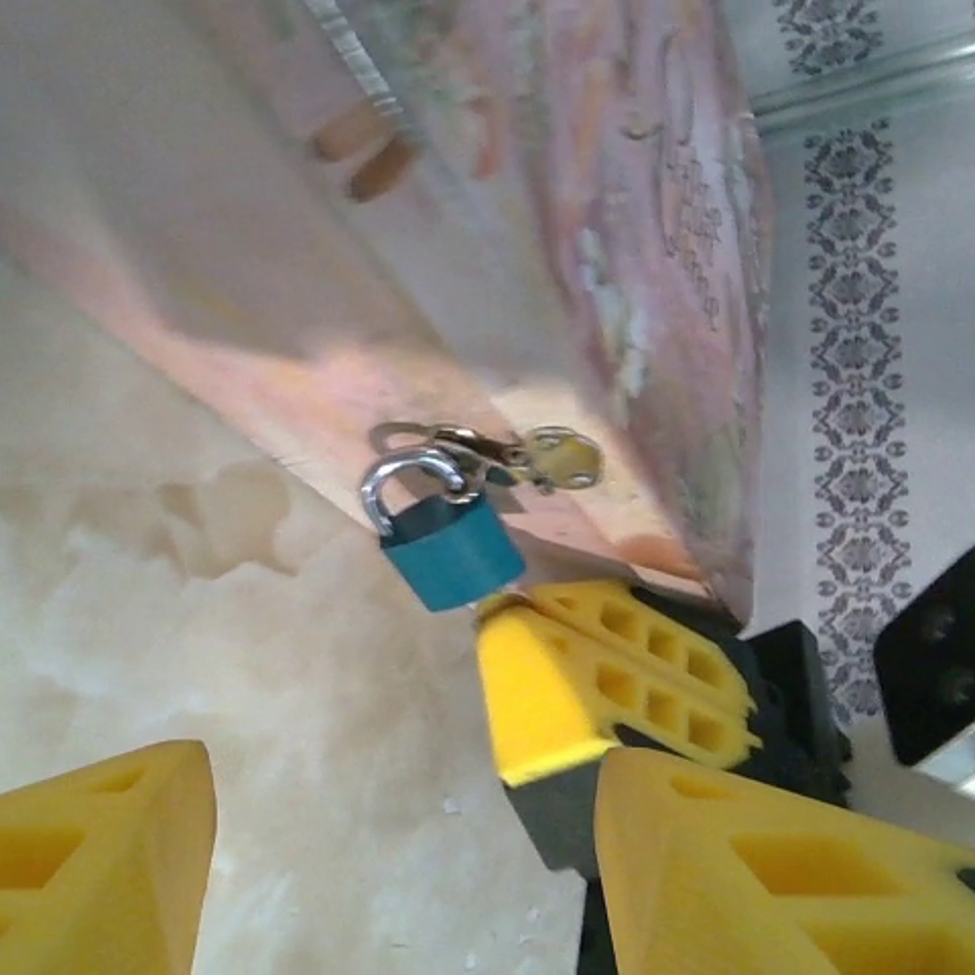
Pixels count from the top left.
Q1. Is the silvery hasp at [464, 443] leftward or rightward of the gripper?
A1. right

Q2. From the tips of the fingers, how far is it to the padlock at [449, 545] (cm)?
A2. 7.5 centimetres

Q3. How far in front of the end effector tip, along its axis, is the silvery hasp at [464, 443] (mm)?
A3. 75 millimetres

